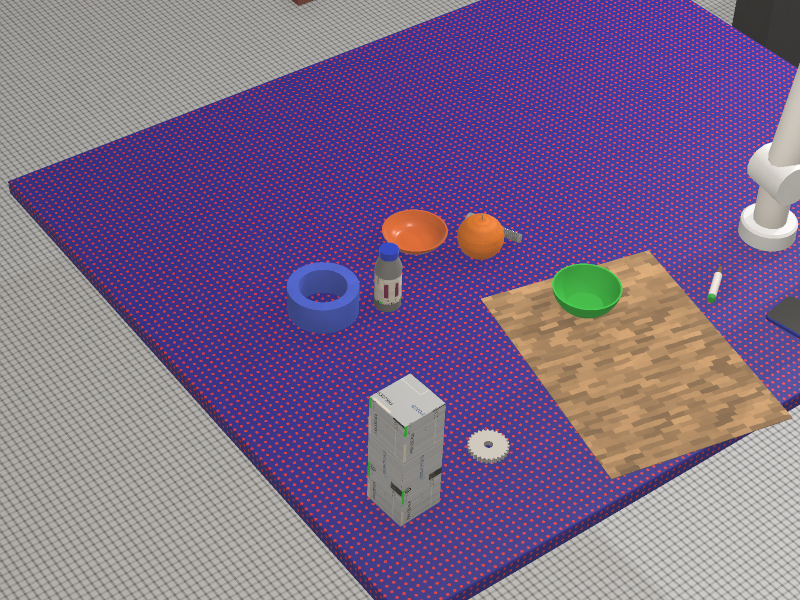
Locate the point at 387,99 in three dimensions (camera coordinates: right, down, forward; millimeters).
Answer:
(-23, -363, 3055)

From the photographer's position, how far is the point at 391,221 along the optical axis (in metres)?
2.763

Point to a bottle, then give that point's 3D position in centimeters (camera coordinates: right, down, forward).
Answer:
(388, 278), at (-1.8, -3.3, 258.4)

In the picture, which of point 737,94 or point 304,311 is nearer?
point 304,311

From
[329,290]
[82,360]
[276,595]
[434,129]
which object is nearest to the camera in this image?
[329,290]

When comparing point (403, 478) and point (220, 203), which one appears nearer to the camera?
point (403, 478)

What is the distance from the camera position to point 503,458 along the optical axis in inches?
94.59

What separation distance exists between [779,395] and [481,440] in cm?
46.3

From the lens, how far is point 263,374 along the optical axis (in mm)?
2520

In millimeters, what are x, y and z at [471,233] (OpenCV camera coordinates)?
(114, -106, 2685)

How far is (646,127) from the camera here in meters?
3.012

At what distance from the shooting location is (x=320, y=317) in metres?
2.568

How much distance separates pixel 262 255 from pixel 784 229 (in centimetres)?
85.0

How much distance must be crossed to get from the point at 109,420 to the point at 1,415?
226 mm

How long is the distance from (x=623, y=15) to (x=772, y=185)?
0.730 metres

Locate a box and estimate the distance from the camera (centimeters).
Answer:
(405,449), 220.6 centimeters

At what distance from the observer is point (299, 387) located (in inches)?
98.48

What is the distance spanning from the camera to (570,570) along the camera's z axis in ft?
10.665

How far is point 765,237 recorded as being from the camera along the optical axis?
2742 mm
